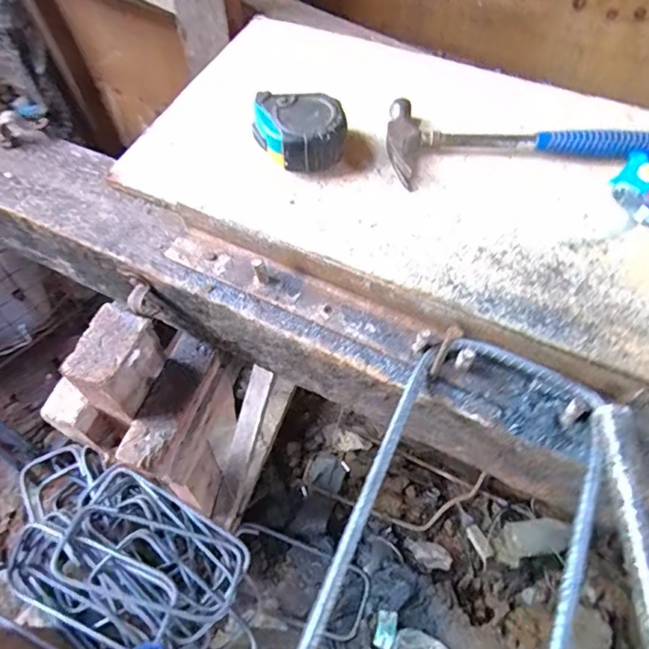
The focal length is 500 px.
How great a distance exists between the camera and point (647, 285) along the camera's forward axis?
1.335 ft

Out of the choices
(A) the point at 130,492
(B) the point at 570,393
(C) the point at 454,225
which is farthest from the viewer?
(A) the point at 130,492

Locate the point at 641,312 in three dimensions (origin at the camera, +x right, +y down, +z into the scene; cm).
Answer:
(24.8, -1.0, 39.5)

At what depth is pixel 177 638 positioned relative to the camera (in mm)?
874

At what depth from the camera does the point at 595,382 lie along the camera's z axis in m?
0.348

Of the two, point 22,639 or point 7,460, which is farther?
point 7,460

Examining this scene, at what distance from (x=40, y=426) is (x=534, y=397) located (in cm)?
118.8

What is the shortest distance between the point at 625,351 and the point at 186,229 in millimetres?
375

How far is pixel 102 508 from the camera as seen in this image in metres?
0.936

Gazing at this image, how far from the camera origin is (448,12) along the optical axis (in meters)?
0.684

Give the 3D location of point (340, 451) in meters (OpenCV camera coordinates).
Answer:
(0.039, 0.310, 1.233)

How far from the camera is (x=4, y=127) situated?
52.1 cm

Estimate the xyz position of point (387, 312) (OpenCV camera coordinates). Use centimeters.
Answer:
(5.1, -1.0, 40.9)

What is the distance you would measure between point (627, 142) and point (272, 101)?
325mm

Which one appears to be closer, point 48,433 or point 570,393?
point 570,393

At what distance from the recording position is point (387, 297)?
0.388 metres

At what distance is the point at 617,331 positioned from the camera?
0.387 meters

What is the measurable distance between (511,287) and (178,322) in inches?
12.50

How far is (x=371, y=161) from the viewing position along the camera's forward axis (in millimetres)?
479

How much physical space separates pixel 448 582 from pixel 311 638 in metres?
0.893

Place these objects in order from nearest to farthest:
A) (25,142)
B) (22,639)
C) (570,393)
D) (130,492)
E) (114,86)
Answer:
(570,393)
(25,142)
(22,639)
(130,492)
(114,86)

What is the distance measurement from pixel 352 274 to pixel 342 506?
35.09 inches

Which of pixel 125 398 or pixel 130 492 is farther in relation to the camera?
pixel 130 492
